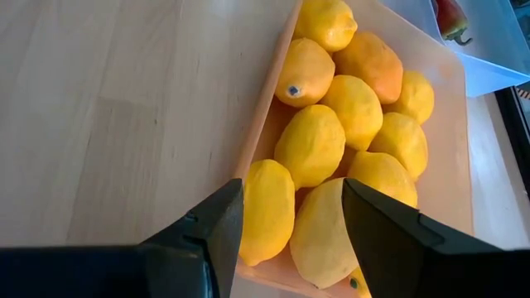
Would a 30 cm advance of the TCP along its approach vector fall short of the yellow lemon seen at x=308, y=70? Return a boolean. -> False
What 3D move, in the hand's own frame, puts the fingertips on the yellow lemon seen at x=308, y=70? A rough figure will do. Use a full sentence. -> It's 2 cm right, 4 cm up and 12 cm forward in the gripper's frame.
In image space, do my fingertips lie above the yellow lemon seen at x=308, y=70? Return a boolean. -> False.
